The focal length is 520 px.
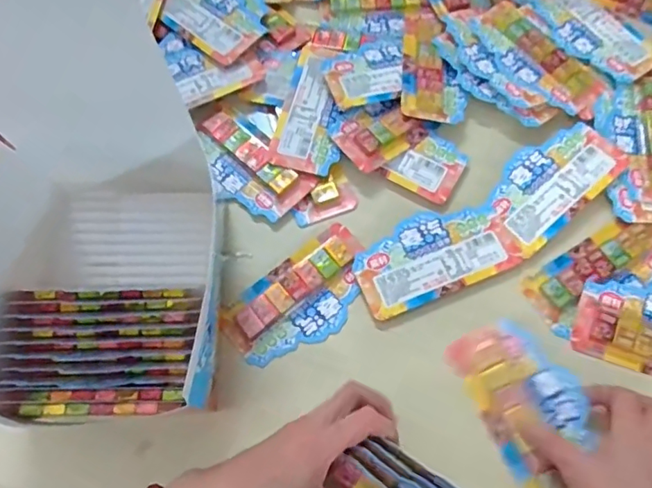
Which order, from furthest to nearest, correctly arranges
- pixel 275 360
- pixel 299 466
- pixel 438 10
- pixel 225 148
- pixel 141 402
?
pixel 438 10 → pixel 225 148 → pixel 275 360 → pixel 141 402 → pixel 299 466

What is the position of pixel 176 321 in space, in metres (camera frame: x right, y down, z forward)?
(-0.119, 0.061, 0.413)

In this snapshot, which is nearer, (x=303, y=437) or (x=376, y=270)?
(x=303, y=437)

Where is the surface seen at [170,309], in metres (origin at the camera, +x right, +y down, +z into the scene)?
(-0.124, 0.052, 0.415)

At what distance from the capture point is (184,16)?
0.56 m

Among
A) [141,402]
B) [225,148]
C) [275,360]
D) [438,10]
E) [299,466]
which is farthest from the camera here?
[438,10]

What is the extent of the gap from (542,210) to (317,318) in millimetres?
230

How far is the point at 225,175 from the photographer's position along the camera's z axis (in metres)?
0.51

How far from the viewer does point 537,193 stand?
48.7 cm

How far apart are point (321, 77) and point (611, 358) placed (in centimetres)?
37.1

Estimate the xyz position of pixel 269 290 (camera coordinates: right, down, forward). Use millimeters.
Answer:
(-50, 41, 463)

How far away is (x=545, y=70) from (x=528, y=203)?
0.15 m

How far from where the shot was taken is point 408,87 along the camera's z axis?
52.1cm

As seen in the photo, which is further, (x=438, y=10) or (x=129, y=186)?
(x=438, y=10)

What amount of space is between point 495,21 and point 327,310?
35.0cm

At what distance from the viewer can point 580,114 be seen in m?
0.52

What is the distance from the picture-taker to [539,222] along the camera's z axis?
47.8 centimetres

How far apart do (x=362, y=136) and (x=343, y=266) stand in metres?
0.13

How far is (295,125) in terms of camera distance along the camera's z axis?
20.03 inches

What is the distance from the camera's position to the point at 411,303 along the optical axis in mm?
457

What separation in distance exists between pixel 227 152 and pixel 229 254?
0.11 meters

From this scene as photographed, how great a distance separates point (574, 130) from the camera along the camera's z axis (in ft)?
1.65

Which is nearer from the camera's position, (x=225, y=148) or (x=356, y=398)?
(x=356, y=398)
